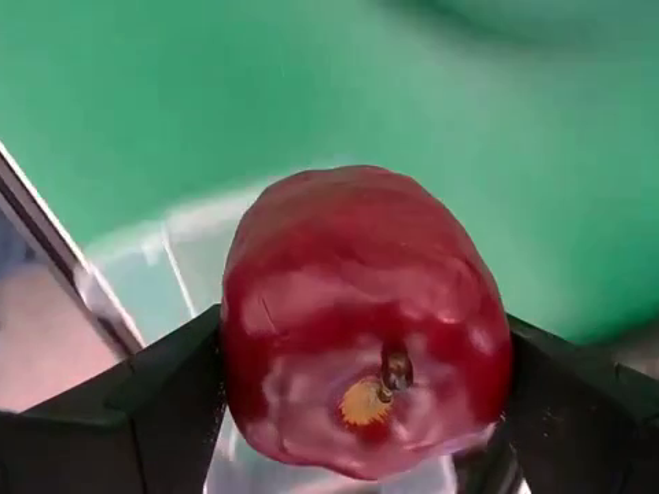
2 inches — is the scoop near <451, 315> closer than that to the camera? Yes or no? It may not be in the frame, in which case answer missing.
missing
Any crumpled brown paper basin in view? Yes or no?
no
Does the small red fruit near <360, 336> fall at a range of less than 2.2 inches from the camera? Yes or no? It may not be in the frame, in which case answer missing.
no
